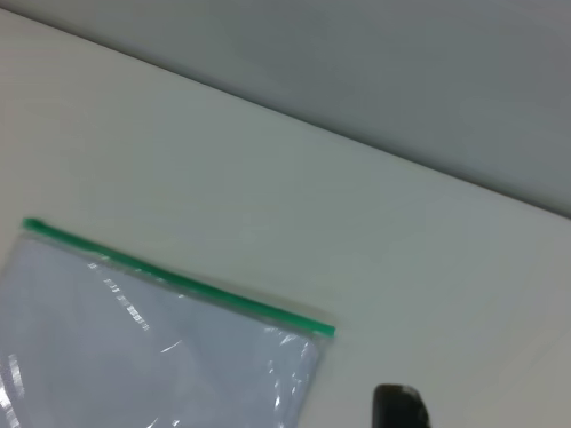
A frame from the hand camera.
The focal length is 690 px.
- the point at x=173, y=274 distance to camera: 65.1cm
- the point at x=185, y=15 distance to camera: 64.4cm
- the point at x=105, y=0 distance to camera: 68.0cm
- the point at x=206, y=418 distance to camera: 59.4cm
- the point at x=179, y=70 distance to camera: 74.7cm
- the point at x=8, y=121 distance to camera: 72.7cm
